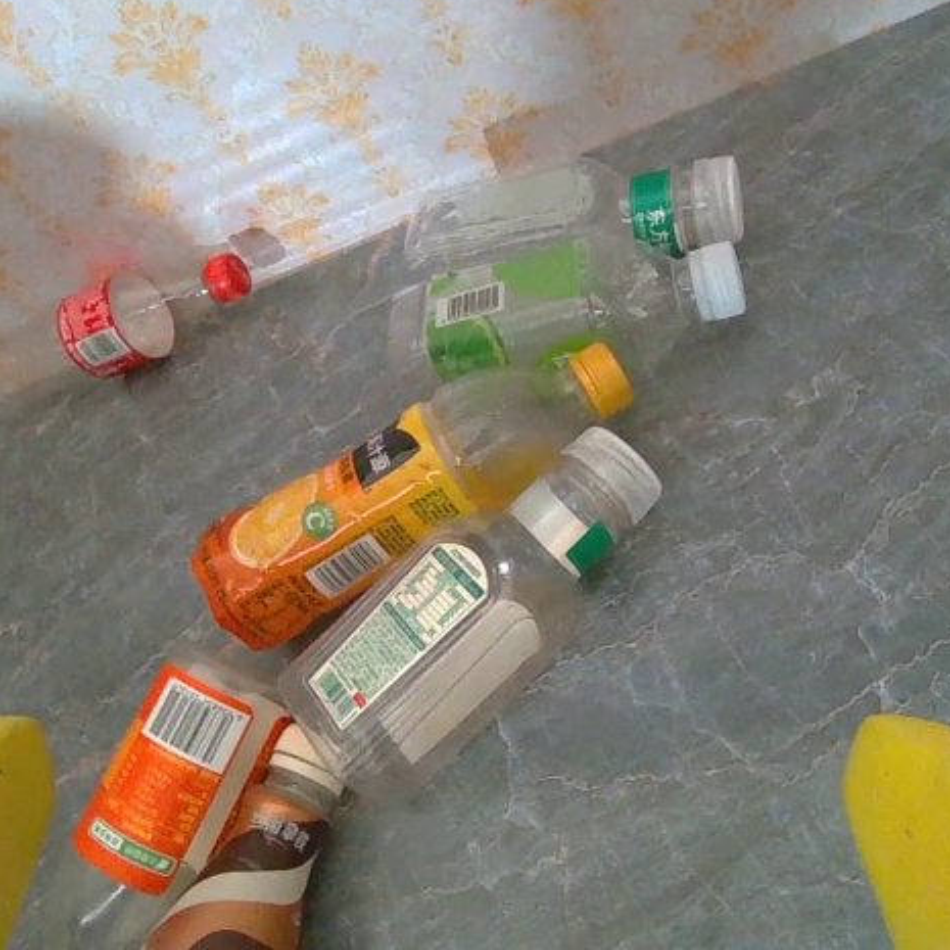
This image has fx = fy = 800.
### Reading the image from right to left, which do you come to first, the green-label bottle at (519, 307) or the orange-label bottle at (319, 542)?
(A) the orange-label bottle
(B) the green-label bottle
(B)

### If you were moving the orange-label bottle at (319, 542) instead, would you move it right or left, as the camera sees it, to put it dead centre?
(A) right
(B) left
(A)

